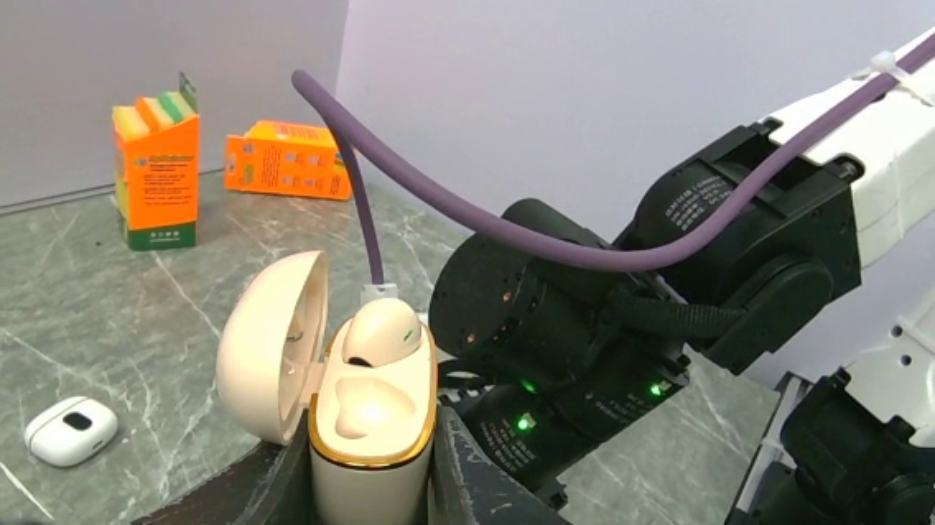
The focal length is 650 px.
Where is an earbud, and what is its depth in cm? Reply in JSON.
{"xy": [384, 333], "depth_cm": 13.0}
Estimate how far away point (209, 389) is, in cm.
51.0
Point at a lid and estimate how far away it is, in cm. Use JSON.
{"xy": [274, 328], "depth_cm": 10.9}
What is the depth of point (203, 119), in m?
0.82
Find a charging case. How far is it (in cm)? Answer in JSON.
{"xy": [372, 415], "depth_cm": 11.7}
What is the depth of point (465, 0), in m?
0.79
